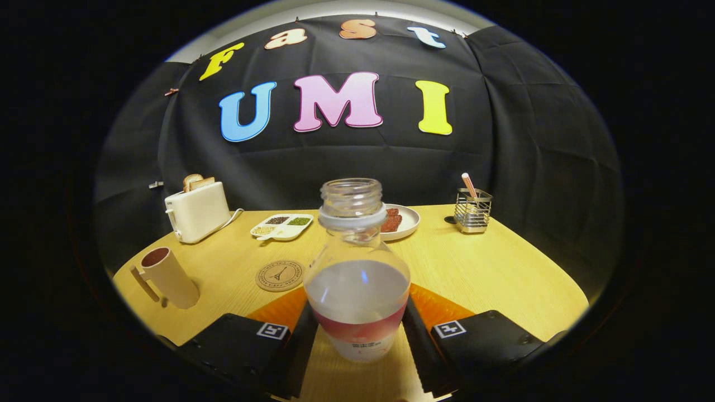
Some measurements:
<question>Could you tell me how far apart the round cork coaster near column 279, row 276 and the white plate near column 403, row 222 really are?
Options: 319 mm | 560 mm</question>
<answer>319 mm</answer>
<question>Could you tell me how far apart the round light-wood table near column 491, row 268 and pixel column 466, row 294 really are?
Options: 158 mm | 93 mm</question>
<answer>93 mm</answer>
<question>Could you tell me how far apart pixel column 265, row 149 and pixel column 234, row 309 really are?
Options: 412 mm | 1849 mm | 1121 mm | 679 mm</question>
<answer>679 mm</answer>
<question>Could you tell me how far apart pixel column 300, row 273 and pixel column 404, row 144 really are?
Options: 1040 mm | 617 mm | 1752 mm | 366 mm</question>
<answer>617 mm</answer>
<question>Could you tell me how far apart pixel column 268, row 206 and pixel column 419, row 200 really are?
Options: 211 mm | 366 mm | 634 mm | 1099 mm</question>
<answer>634 mm</answer>
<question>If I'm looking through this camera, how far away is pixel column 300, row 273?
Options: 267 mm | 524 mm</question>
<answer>267 mm</answer>
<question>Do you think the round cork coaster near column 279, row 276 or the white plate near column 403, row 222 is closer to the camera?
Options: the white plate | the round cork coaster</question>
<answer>the round cork coaster</answer>
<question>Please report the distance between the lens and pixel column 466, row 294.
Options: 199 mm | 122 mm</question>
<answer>199 mm</answer>
